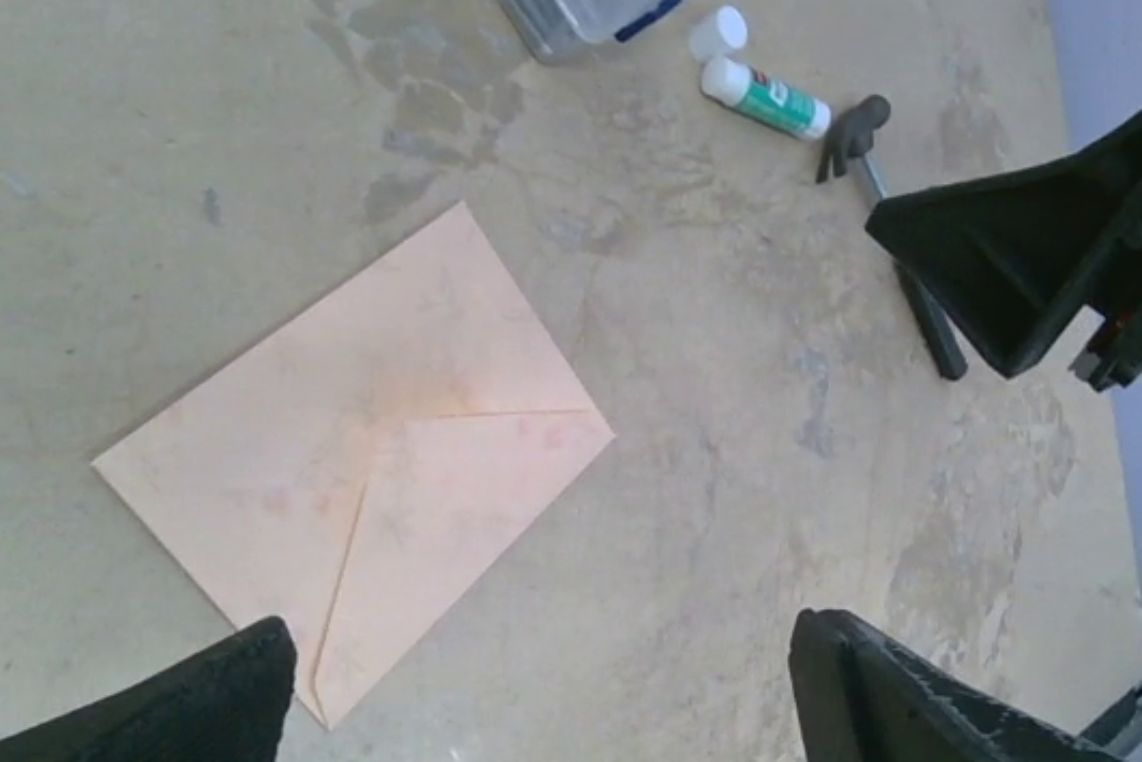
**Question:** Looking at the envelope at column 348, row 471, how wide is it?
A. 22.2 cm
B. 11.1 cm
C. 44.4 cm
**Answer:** B

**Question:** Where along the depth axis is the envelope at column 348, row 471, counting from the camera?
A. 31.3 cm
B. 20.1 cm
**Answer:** A

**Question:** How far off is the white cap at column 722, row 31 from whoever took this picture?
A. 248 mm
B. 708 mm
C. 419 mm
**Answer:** C

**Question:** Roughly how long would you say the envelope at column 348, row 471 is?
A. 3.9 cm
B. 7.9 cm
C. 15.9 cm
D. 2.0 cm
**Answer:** C

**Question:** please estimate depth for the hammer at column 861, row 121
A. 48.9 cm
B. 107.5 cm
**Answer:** A

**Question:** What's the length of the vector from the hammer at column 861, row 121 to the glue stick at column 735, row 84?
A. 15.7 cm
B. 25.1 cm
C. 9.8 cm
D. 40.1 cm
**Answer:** C

